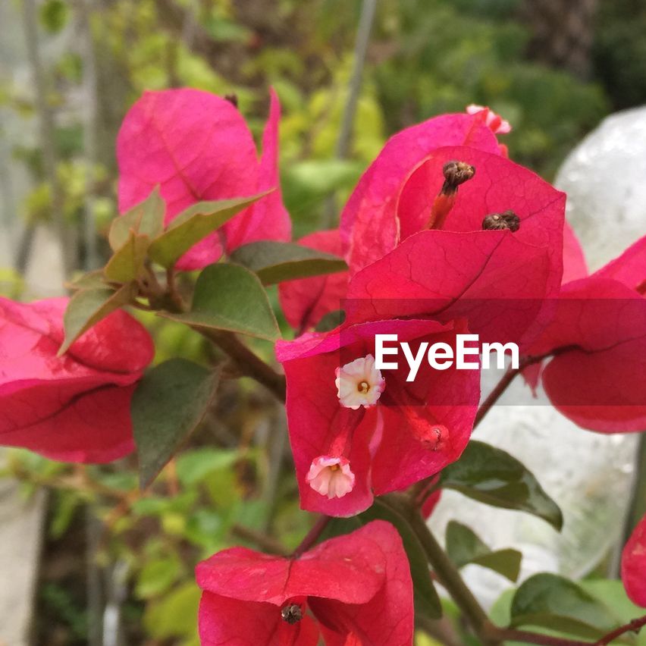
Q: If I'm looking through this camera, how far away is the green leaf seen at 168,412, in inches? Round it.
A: 11 in
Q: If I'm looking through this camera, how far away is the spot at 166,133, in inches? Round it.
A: 12 in
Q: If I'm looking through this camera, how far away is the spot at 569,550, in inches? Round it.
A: 17 in
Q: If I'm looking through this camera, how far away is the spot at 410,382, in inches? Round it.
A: 10 in
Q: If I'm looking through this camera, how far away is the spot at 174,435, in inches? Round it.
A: 11 in
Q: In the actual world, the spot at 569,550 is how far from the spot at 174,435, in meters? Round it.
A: 0.19 m
